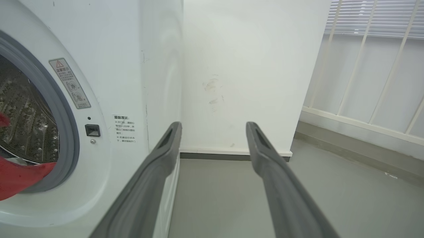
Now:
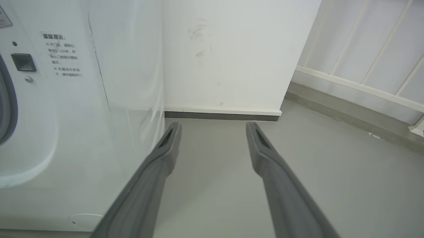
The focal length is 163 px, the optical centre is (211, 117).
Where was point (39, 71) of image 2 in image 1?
[102, 136]
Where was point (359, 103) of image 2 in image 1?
[371, 142]
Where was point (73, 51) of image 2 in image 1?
[133, 126]
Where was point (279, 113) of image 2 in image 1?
[290, 153]
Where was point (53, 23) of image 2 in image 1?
[123, 110]
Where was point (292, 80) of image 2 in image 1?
[300, 120]
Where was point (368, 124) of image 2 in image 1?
[382, 163]
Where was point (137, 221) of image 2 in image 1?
on the gripper
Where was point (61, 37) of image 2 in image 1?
[126, 118]
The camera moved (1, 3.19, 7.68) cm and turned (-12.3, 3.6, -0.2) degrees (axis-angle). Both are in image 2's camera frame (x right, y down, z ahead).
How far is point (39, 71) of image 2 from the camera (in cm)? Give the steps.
Match in image 1: (102, 136)
Lens distortion: too large to triangulate
Depth by eye ≈ 20.1 cm
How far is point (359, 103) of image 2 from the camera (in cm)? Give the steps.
Match in image 1: (371, 142)
Lens distortion: too large to triangulate
Depth by eye ≈ 121.9 cm
